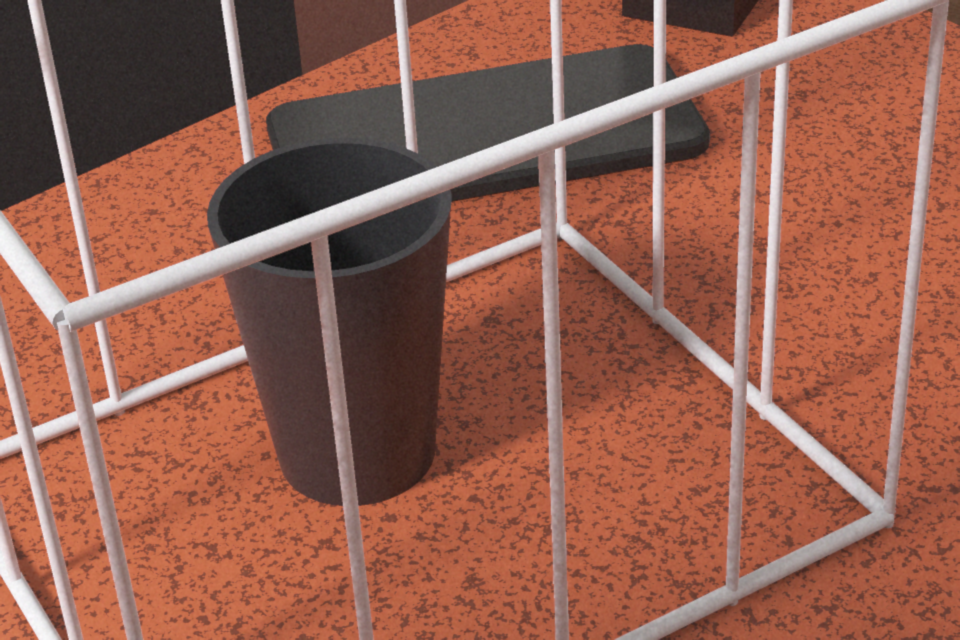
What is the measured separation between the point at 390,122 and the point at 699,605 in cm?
26.5

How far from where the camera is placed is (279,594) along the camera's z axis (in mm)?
577

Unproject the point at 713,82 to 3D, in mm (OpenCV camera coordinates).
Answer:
(52, -53, 453)

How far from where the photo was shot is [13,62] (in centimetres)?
113.2

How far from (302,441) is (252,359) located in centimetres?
2.9

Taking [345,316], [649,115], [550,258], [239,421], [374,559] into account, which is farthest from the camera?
[649,115]

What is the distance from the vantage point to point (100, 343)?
0.625 metres

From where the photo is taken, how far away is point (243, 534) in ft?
1.958

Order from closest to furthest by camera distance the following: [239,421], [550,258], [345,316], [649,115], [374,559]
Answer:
[550,258] < [345,316] < [374,559] < [239,421] < [649,115]

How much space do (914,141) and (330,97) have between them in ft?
0.712

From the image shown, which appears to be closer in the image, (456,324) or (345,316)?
(345,316)

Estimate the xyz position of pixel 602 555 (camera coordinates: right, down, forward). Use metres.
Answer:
(0.035, 0.067, 0.583)

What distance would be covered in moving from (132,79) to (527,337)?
1.933ft

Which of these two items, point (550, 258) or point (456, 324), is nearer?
point (550, 258)

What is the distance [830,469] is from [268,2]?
0.712 m

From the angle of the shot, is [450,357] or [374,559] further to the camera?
[450,357]

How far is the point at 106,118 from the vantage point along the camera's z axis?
1191mm

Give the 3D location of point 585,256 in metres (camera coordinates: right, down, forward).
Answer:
(0.036, -0.021, 0.690)

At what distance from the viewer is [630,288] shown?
0.672 meters

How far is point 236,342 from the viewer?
2.193 ft

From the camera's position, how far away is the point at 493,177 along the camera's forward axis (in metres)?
0.724

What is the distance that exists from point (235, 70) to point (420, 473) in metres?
0.131

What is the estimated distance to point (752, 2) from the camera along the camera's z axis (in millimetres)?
820
